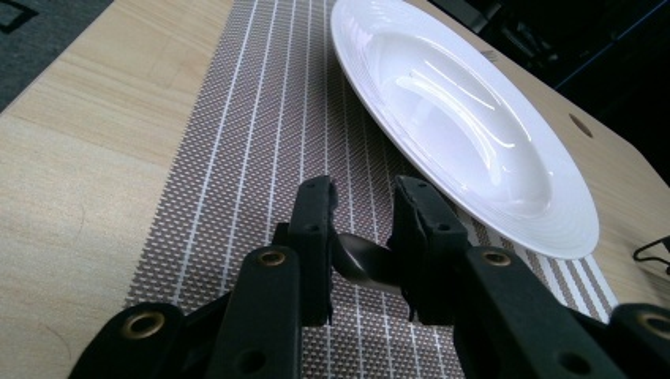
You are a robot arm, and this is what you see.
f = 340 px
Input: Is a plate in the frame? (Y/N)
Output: Y
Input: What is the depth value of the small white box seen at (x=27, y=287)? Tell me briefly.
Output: This image doesn't seem to have a small white box in it.
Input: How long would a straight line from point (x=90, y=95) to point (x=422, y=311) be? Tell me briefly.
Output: Looks like 0.132m.
